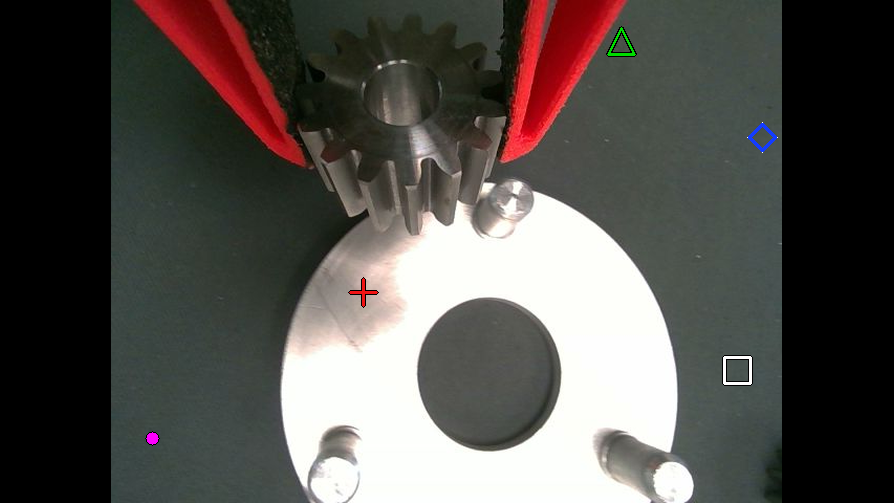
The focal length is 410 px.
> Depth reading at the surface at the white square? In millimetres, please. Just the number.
154
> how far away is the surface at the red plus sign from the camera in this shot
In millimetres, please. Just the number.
137
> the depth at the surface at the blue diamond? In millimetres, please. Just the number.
177
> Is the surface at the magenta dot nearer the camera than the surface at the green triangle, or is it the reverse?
surface at the magenta dot
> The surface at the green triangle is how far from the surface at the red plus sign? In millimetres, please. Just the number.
156
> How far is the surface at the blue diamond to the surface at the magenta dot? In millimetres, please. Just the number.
263
